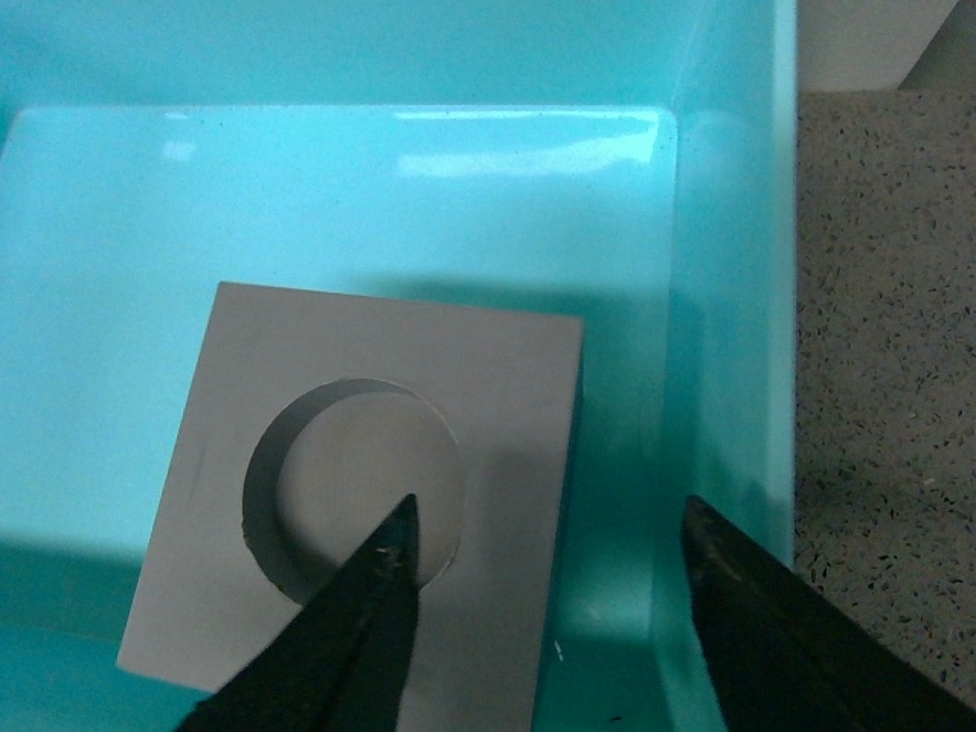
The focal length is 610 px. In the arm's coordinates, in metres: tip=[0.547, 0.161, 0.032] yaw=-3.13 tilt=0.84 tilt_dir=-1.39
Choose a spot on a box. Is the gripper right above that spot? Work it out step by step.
Box: at (584, 160)
Going straight down, the gripper lands at: (549, 519)
Error right in the image ≈ 0.010 m
Error up in the image ≈ 0.137 m
Image right, in the arm's axes = (cos(yaw), sin(yaw)) = (cos(-3.13), sin(-3.13)) = (-1.000, -0.012)
Image up, in the arm's axes = (-sin(yaw), cos(yaw)) = (0.012, -1.000)
Move = error right × image right + error up × image up = 0.010 × (-1.000, -0.012) + 0.137 × (0.012, -1.000) = (-0.008, -0.137) m
Goal = tip + move = (0.547, 0.161) + (-0.008, -0.137) = (0.539, 0.024) m
Length of the move = √((-0.008)² + (-0.137)²) = 0.137 m
Lined up (within 0.02 m)? 0.137 ≥ 0.02, so no
